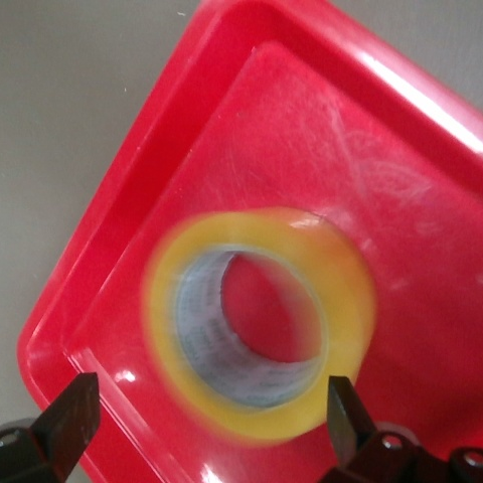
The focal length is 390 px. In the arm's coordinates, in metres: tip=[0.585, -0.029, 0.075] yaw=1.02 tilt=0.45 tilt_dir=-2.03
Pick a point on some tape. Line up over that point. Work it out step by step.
Tape: pixel (259, 397)
Where the gripper would land: (277, 325)
Error right in the image: about 0.005 m, after correcting for the viewing angle (in raw pixels, the point is left of the landing spot)
Error up in the image: about -0.023 m
Image right, in the arm's axes = (cos(yaw), sin(yaw)) = (cos(1.02), sin(1.02)) = (0.523, 0.852)
Image up, in the arm's axes = (-sin(yaw), cos(yaw)) = (-0.852, 0.523)
Move = error right * image right + error up * image up = 0.005 * (0.523, 0.852) + (-0.023) * (-0.852, 0.523) = (0.022, -0.008) m
Target = tip + move = (0.585, -0.029) + (0.022, -0.008) = (0.607, -0.037) m
Length of the move = sqrt(0.022^2 + (-0.008)^2) = 0.023 m
Already lined up (within 0.02 m)? 0.023 >= 0.02, so no
